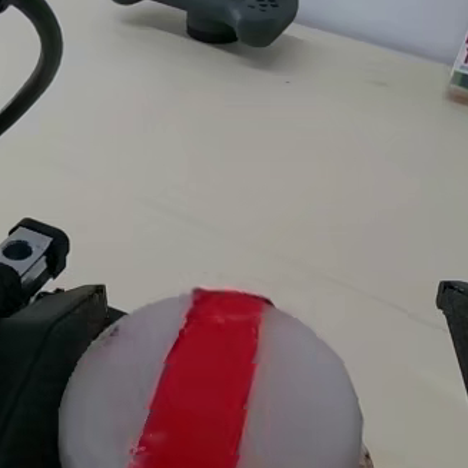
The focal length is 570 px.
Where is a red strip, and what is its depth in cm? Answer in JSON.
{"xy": [185, 455], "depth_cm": 6.4}
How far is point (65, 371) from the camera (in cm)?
7.8
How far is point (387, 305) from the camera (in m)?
0.337
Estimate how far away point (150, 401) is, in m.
0.070
